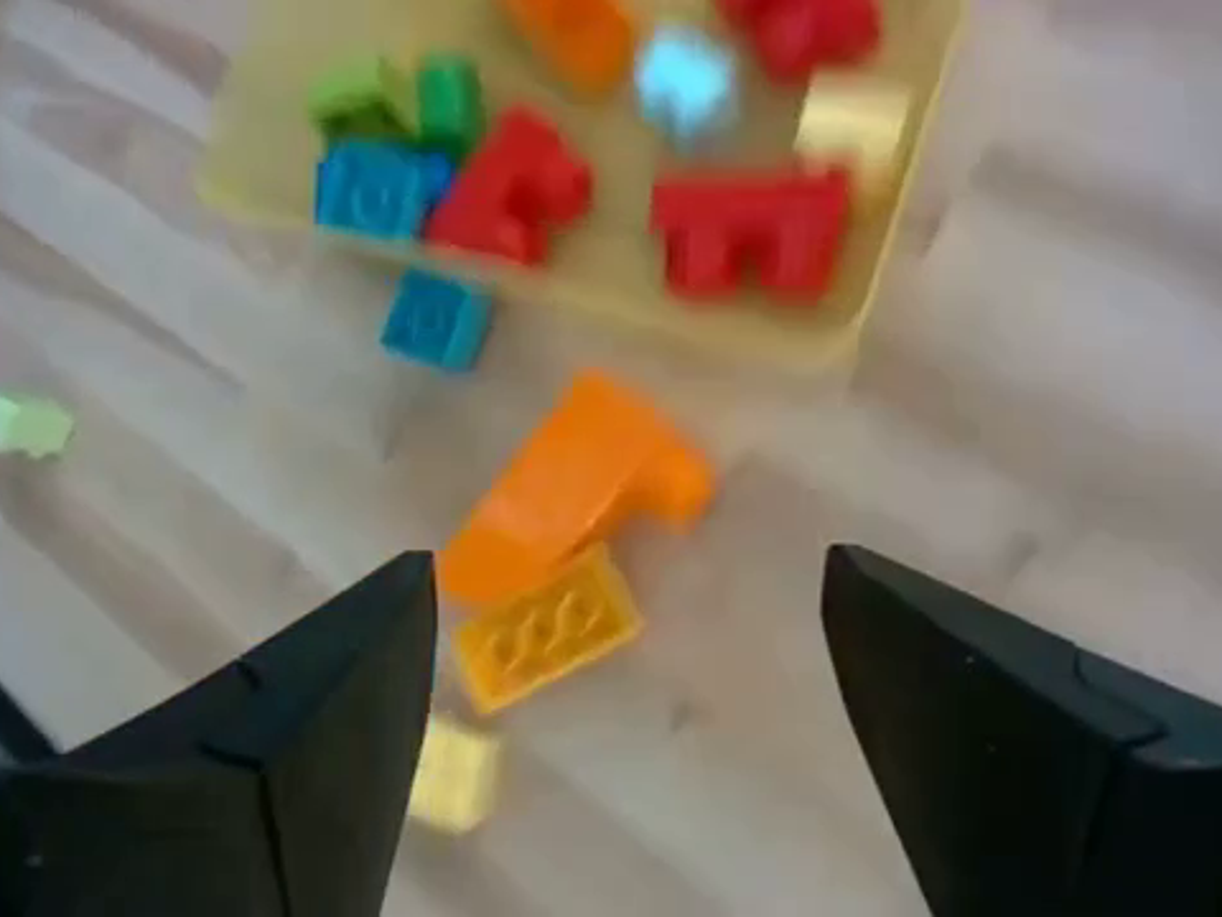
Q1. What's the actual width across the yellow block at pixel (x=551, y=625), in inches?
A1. It's about 1.2 inches across.

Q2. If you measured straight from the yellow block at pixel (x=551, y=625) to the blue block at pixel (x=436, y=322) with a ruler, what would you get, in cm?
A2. 12.4 centimeters

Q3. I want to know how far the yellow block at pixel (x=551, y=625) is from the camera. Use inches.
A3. Looks like 11.3 inches.

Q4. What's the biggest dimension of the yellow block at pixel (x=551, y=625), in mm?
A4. Roughly 69 millimeters at its longest.

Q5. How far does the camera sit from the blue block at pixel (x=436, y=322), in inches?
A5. I'd say 12.7 inches.

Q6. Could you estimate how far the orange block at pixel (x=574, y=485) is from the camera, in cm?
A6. Around 28.2 centimeters.

